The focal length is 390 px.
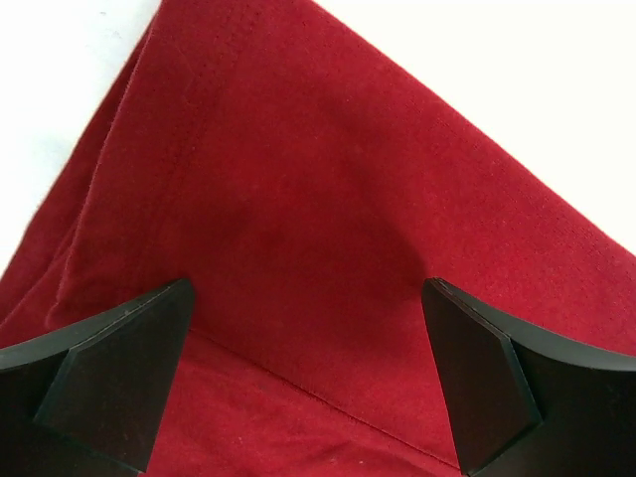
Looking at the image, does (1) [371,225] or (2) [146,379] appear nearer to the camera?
(2) [146,379]

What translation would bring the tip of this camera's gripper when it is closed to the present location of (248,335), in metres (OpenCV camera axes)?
(-0.021, 0.020, 0.005)

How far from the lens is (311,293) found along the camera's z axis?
0.152 m

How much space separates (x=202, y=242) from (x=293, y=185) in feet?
0.128

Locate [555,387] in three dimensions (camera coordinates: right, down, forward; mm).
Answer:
(41, 24, 66)

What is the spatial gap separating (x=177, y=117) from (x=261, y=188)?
0.036 m

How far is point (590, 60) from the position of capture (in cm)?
13.8

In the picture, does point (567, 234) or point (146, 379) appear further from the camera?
point (567, 234)

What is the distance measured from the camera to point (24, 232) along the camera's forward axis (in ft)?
0.451

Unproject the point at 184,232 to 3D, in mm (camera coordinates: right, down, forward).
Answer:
(-47, -4, 139)

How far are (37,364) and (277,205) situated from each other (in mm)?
85

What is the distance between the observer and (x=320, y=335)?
0.158m

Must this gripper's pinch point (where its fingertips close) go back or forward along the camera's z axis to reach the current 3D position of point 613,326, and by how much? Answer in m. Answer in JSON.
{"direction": "forward", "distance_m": 0.024}

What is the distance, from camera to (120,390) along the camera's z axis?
0.101 m

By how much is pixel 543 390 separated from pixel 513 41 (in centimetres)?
11.9

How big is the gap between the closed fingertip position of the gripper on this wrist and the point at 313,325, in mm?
18

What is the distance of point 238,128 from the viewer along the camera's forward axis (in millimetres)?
131

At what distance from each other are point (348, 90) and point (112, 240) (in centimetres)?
9.6

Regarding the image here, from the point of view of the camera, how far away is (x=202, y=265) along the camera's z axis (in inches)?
5.68

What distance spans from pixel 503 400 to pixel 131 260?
0.403 feet

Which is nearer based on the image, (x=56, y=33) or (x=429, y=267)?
(x=56, y=33)

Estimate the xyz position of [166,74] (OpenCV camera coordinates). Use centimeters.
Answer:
(-4.8, -5.5, 12.6)

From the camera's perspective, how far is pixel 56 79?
12.6 centimetres

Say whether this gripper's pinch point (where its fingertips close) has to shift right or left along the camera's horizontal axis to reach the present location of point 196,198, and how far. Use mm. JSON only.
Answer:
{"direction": "left", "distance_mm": 36}

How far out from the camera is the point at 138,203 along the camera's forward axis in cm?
13.3
